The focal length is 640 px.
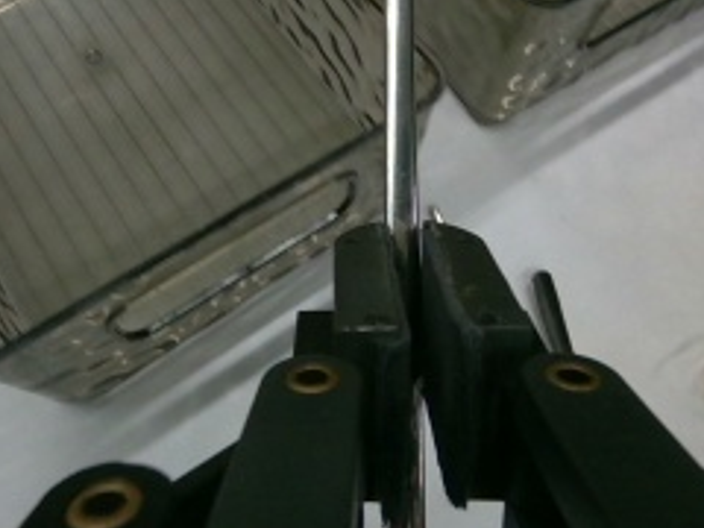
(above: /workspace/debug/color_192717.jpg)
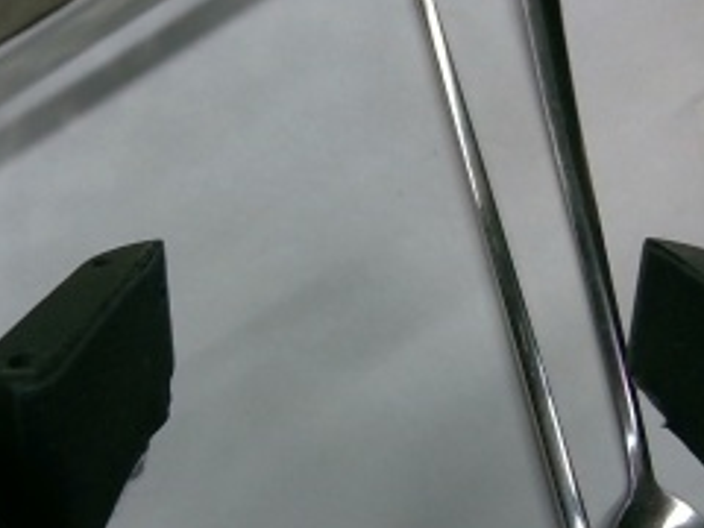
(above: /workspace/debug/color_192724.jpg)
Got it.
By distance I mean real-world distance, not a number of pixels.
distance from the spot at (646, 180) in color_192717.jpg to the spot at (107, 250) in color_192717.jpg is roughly 216 mm
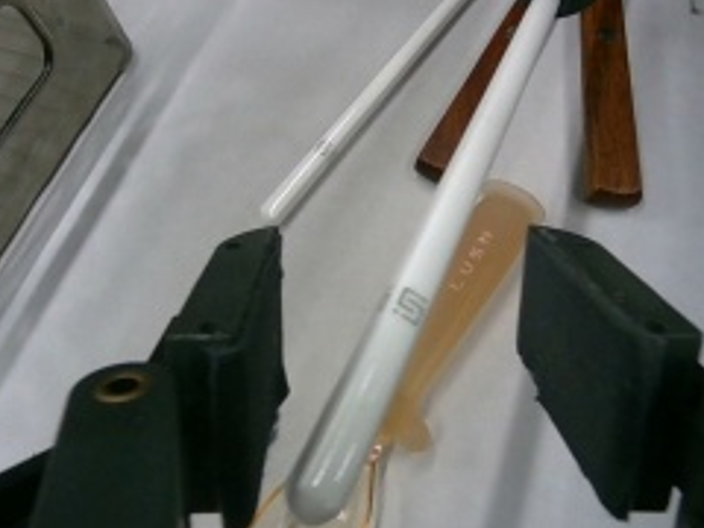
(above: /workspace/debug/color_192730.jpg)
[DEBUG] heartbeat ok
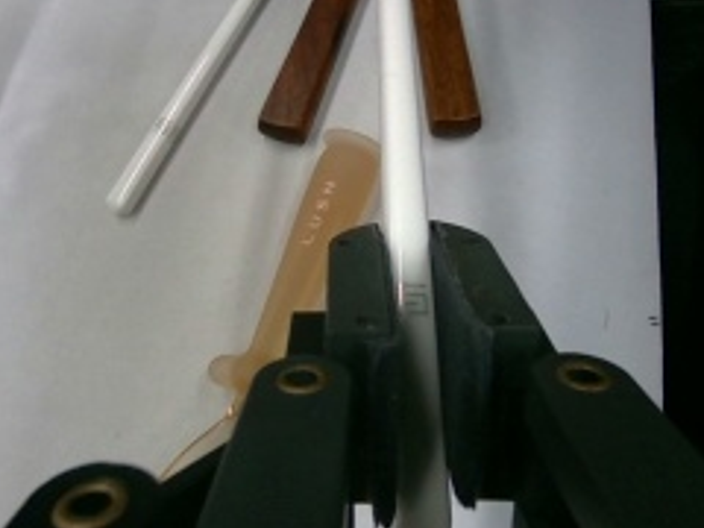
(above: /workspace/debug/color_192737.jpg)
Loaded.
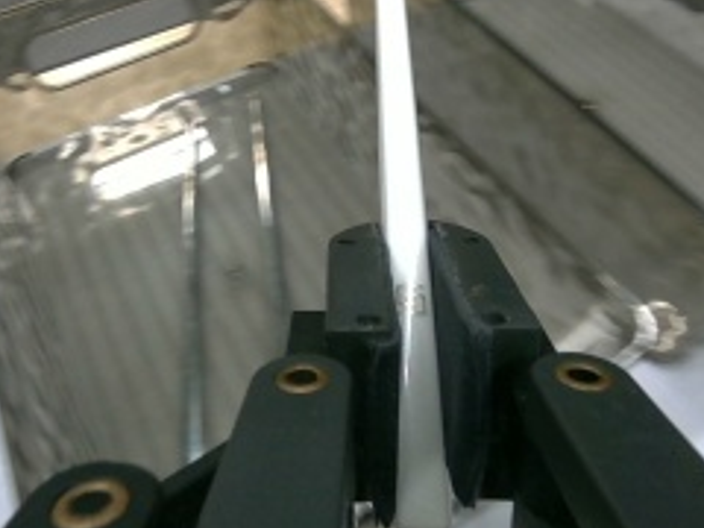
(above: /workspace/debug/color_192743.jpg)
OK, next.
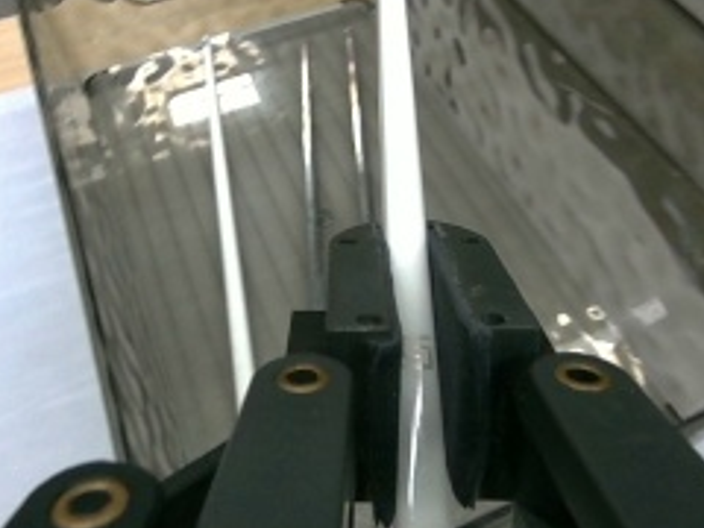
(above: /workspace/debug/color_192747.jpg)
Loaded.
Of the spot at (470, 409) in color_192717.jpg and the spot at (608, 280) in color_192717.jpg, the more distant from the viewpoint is the spot at (608, 280) in color_192717.jpg.
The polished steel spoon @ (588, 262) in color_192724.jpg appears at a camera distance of 158 mm.
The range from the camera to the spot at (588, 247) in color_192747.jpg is 217 mm.
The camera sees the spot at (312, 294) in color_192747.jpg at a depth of 233 mm.
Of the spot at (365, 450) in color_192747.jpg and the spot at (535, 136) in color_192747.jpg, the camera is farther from the spot at (535, 136) in color_192747.jpg.
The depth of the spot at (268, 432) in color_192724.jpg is 156 mm.
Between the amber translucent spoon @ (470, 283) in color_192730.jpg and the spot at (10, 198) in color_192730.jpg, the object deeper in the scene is the spot at (10, 198) in color_192730.jpg.
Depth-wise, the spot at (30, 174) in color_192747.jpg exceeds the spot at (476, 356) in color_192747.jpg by 194 mm.
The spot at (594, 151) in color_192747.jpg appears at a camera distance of 197 mm.
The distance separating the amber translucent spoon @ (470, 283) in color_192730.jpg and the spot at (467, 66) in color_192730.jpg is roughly 91 mm.
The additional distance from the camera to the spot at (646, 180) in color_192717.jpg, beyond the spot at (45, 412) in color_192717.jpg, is 35 mm.
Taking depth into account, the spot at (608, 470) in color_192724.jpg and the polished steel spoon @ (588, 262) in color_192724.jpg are 51 mm apart.
